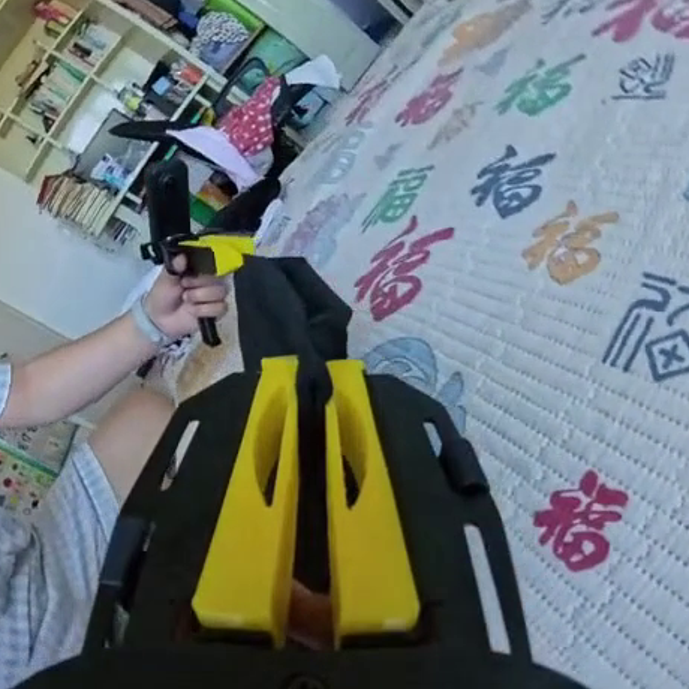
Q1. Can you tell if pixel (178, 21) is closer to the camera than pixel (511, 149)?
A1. no

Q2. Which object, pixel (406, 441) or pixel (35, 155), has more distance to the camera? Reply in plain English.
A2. Pixel (35, 155), it's more distant.

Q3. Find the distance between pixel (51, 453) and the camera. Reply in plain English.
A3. Pixel (51, 453) sits about 157.2 cm away.

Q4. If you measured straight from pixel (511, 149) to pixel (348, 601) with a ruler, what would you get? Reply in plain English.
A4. approx 37.8 cm

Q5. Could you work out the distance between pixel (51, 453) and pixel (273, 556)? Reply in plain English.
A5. It's about 204.9 cm.

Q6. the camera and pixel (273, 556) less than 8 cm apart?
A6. yes

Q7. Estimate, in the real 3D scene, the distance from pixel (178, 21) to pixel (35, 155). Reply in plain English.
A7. Around 118.6 cm, point to point.

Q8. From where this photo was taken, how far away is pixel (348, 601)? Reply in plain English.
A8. Maybe 5.8 cm.

